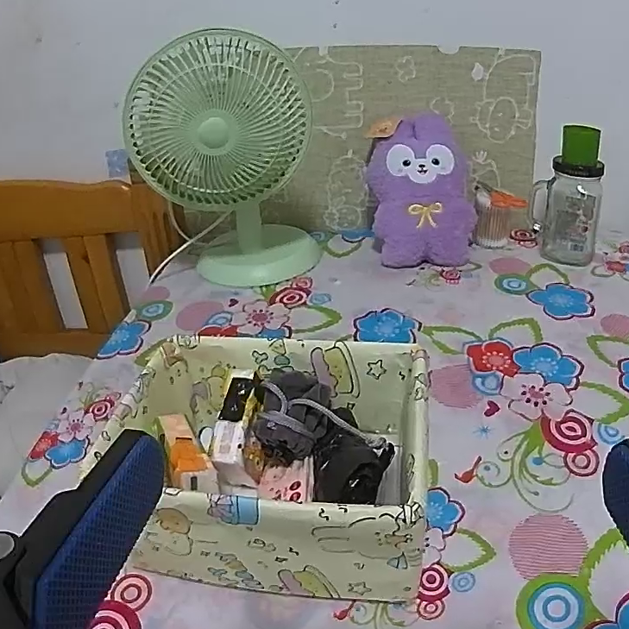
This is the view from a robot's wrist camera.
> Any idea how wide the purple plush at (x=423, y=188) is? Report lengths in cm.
roughly 13.5cm
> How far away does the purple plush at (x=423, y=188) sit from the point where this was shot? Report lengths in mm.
roughly 688mm
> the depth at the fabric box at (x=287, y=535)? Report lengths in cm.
roughly 25.4cm
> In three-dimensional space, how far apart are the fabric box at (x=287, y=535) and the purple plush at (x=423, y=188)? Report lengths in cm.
roughly 51.5cm
